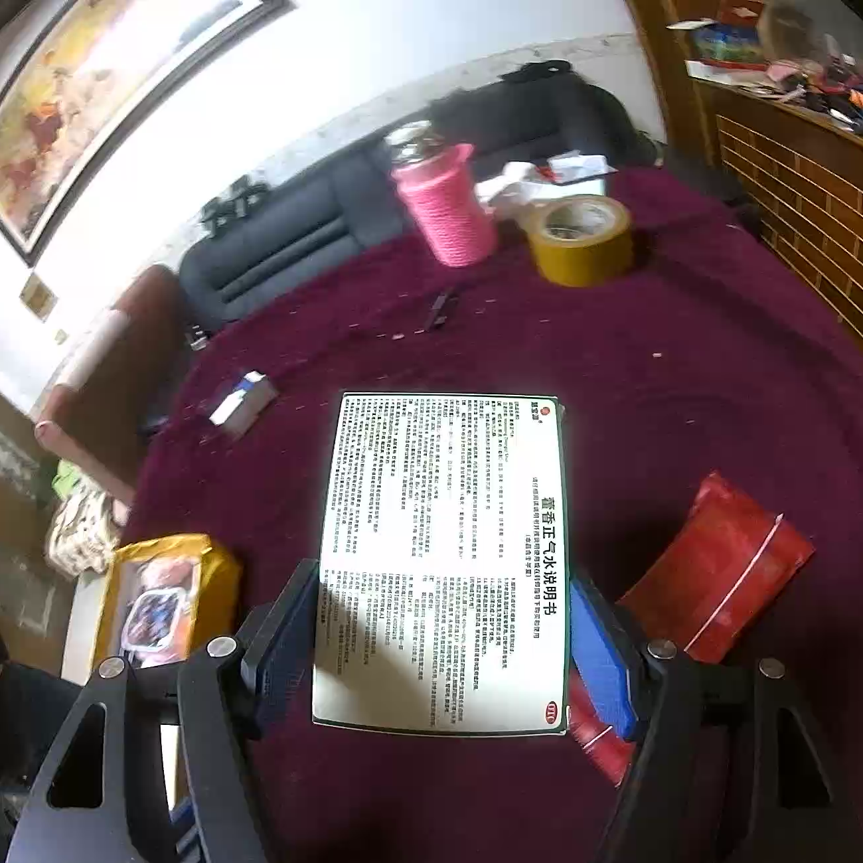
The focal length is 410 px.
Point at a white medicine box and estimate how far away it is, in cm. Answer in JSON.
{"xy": [445, 558], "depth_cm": 11.1}
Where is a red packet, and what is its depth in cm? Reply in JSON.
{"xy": [724, 578], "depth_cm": 16.6}
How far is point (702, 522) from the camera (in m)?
0.187
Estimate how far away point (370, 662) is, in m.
0.100
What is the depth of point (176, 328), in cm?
148.9
